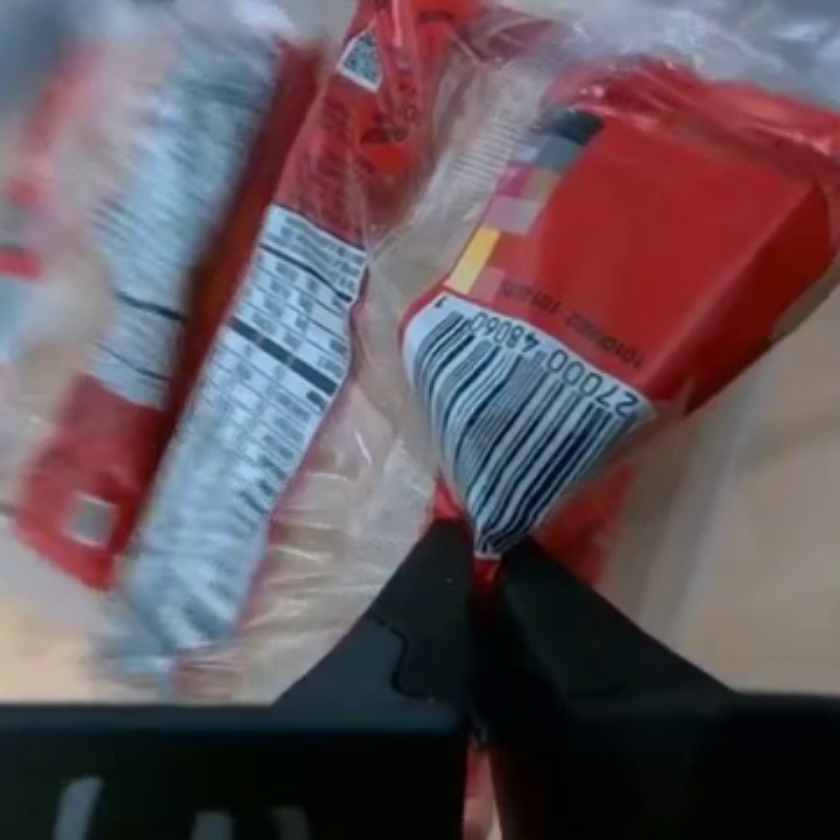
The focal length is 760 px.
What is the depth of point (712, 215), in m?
0.09
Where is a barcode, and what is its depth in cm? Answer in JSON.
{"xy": [528, 409], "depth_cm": 9.5}
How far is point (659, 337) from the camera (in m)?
0.09
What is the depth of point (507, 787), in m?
0.08
